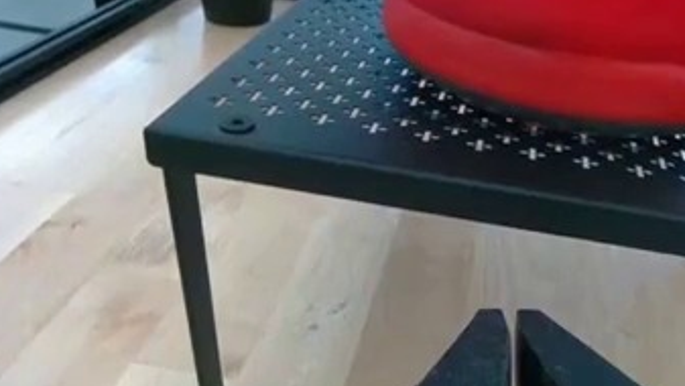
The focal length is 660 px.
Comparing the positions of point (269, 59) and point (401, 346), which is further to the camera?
point (401, 346)

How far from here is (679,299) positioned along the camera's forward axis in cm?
33.3

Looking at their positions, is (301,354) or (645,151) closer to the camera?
(645,151)

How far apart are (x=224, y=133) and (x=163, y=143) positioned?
17mm

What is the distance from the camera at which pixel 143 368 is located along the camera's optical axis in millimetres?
295

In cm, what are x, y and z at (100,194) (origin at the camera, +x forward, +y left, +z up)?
(41.0, 13.9, -0.1)

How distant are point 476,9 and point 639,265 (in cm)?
24.6

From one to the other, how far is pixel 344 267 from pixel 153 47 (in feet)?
1.125

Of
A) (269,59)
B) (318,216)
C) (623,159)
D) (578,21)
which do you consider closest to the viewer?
(578,21)

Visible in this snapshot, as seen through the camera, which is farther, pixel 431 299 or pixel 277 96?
pixel 431 299

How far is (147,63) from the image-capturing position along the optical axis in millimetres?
576

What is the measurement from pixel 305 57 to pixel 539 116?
9.2 cm

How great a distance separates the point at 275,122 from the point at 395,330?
0.495 ft

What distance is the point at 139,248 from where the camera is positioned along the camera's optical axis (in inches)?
14.39

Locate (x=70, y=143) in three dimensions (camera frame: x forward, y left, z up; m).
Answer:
(0.459, 0.173, 0.032)

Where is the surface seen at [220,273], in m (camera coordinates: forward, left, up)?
(0.350, 0.061, -0.042)

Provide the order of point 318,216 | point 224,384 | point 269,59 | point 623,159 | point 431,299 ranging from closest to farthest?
point 623,159
point 269,59
point 224,384
point 431,299
point 318,216

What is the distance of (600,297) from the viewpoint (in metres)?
0.334

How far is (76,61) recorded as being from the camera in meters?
0.572

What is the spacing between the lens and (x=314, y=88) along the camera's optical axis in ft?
0.718

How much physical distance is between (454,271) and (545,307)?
0.053 metres

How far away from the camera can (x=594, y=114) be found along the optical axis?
0.587 ft

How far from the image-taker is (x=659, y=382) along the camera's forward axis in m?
0.282
